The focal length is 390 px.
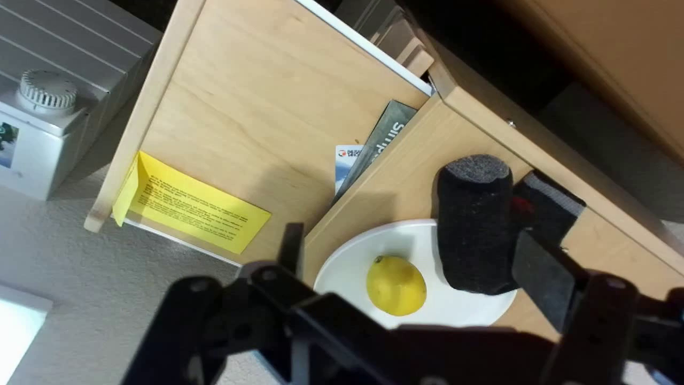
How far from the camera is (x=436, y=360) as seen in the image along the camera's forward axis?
0.267ft

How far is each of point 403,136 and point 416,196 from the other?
79 mm

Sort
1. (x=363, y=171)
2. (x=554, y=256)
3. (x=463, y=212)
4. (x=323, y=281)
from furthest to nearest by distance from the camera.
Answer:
(x=323, y=281)
(x=363, y=171)
(x=463, y=212)
(x=554, y=256)

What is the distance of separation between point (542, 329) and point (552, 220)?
28.3cm

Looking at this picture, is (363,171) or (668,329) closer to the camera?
(668,329)

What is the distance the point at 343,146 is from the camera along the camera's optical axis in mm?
434

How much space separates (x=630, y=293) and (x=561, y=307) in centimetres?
2.2

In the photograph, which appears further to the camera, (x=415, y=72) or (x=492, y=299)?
(x=492, y=299)

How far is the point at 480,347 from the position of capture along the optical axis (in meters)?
0.091

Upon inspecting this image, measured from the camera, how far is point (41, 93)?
501 millimetres

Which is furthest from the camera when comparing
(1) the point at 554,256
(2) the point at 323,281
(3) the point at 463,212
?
(2) the point at 323,281

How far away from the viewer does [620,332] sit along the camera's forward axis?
0.089 m

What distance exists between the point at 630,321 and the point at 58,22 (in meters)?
0.876

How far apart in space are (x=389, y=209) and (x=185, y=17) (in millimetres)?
278

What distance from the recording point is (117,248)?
621 millimetres

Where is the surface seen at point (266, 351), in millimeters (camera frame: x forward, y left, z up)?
(114, 22, -46)

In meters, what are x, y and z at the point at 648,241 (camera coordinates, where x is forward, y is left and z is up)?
(0.499, -0.389, -0.060)

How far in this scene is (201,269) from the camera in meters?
0.676

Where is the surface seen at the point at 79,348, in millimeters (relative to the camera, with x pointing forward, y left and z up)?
(502, 336, -198)

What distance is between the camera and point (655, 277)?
54.7 cm

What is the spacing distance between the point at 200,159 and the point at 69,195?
0.342 metres

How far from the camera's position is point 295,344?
0.097 m

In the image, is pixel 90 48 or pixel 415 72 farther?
pixel 90 48
